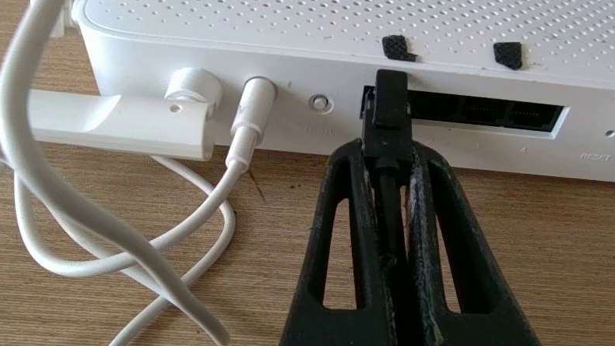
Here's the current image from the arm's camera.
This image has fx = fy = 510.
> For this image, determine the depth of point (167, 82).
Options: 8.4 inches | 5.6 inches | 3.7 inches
5.6 inches
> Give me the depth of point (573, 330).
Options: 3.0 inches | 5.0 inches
5.0 inches
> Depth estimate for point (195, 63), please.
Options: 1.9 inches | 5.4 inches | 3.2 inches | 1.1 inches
5.4 inches
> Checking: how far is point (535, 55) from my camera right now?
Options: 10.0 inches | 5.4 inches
5.4 inches
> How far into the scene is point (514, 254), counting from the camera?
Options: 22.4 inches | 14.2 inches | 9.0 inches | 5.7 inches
5.7 inches
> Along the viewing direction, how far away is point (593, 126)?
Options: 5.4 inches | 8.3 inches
5.4 inches
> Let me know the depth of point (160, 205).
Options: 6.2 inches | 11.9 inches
6.2 inches
